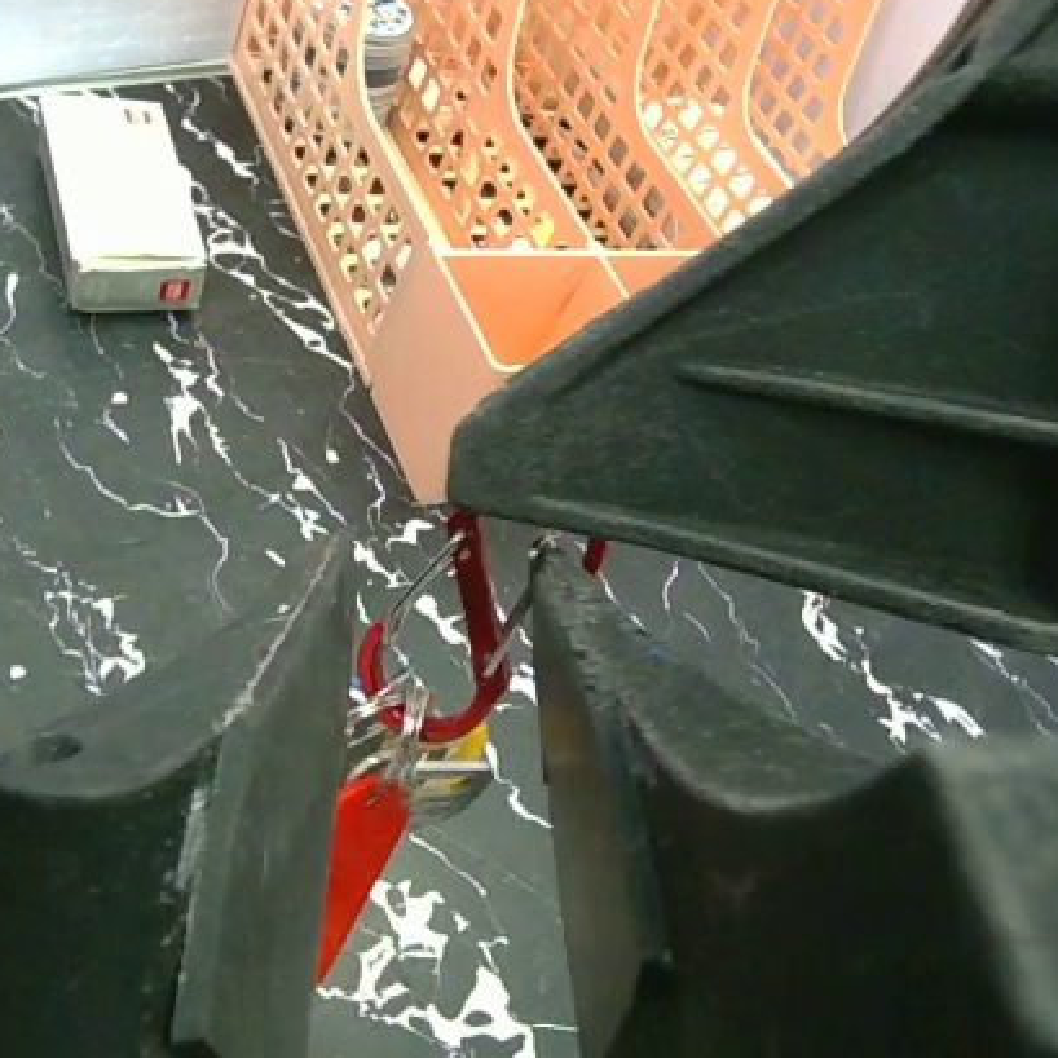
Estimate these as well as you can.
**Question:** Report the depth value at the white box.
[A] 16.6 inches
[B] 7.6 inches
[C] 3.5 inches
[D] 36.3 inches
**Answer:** A

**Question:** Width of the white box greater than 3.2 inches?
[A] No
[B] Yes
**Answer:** A

